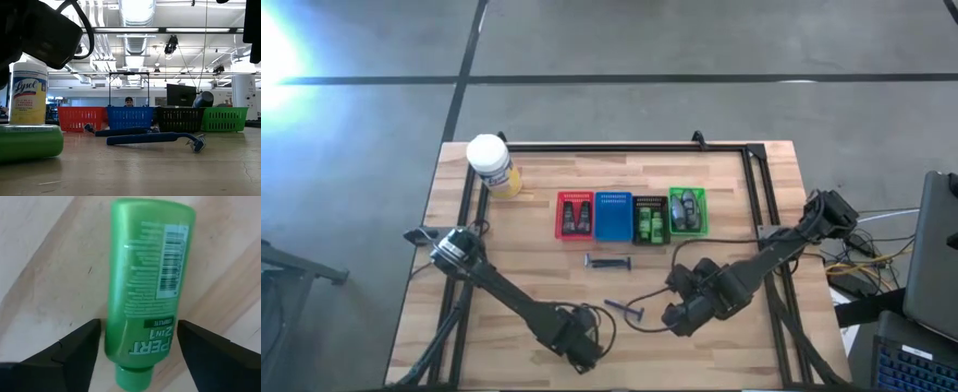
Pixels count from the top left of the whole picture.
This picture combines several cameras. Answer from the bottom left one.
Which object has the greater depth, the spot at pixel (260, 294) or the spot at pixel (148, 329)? spot at pixel (260, 294)
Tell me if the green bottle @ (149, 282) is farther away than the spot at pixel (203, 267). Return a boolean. False
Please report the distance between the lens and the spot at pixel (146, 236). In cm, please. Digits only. 7.4
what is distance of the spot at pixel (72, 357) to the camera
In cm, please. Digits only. 6.3
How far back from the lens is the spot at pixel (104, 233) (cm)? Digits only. 9.2
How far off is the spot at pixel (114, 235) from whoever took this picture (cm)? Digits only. 8.0
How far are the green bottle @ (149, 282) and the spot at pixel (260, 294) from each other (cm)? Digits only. 9.3
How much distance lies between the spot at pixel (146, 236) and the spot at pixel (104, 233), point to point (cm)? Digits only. 2.9
